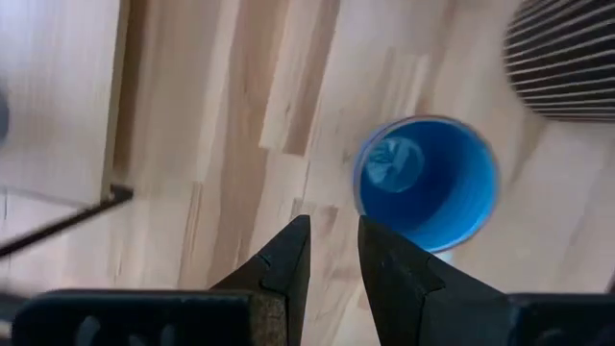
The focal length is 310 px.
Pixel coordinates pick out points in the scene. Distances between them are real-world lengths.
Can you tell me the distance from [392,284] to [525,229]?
289 mm

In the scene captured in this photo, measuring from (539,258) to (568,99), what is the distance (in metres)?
0.159

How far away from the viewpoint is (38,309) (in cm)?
3.4

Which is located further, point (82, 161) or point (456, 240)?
point (82, 161)

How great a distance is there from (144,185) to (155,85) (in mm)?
99

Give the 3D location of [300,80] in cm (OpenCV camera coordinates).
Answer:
(-0.9, -8.7, 28.4)

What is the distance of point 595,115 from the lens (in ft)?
0.723

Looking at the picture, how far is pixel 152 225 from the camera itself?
1.031 feet

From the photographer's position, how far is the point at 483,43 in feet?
0.885

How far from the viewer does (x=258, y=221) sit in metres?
0.308

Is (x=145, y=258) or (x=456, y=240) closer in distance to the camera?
(x=456, y=240)

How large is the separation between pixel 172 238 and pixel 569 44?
360 millimetres

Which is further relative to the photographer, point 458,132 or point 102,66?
point 102,66

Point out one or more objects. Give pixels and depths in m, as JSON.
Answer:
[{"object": "blue mug", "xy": [428, 183], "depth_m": 0.278}, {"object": "striped plant pot", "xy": [567, 58], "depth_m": 0.201}]

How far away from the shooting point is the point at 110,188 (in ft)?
0.983

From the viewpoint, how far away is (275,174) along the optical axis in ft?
0.981

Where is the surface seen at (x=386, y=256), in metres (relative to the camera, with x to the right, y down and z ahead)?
(0.019, 0.020, 0.078)

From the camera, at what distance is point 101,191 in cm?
26.5
